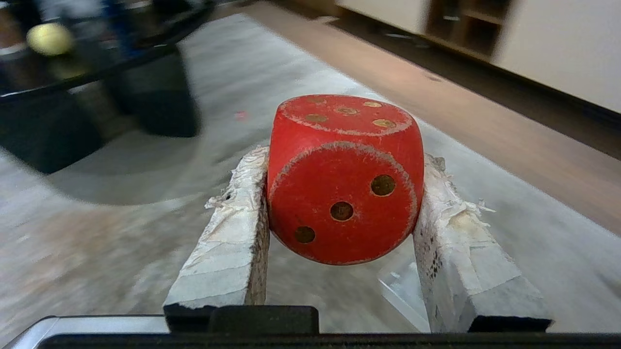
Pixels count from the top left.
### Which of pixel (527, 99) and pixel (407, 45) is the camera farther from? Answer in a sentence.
Between pixel (527, 99) and pixel (407, 45), the more distant from the lens is pixel (407, 45).

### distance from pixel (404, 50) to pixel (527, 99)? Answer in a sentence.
From pixel (404, 50) to pixel (527, 99) it is 0.61m.

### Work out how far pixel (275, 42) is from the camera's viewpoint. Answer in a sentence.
From the lens, pixel (275, 42) is about 1.69m away.

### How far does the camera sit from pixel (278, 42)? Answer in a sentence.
The camera depth at pixel (278, 42) is 1.69m.

